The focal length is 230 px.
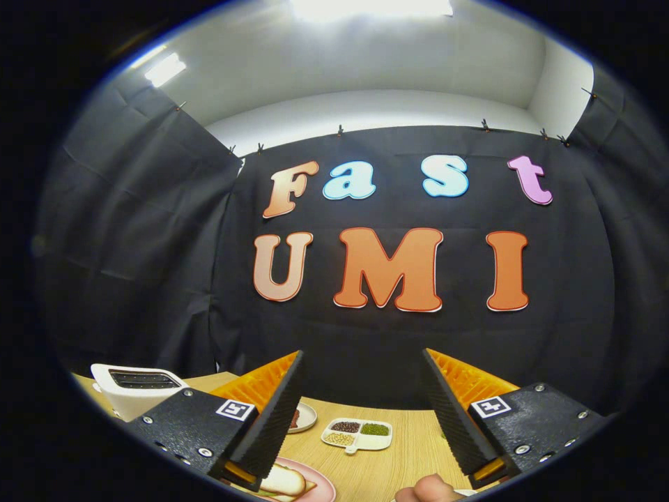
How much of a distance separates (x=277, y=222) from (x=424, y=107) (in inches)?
51.82

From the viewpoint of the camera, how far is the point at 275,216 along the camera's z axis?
3.670 ft

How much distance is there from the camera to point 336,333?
78.3 centimetres

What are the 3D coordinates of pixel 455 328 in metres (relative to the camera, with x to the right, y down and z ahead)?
(0.388, 0.291, 0.629)

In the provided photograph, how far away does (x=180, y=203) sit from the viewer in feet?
3.328

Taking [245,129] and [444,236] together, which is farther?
[245,129]

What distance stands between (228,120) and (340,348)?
9.933 ft

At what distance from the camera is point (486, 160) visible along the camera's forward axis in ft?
2.570

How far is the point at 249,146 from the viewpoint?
1656mm

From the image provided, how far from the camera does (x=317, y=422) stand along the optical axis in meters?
0.446

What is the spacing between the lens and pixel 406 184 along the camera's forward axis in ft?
2.924

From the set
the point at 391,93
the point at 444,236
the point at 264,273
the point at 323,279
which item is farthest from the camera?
the point at 391,93

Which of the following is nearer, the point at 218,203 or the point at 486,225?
the point at 486,225

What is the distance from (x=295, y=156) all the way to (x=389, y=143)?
0.557m

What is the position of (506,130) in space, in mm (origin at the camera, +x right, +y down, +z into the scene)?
(874, -761, 785)

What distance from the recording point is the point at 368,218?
0.896 metres

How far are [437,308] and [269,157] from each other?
1.390 meters
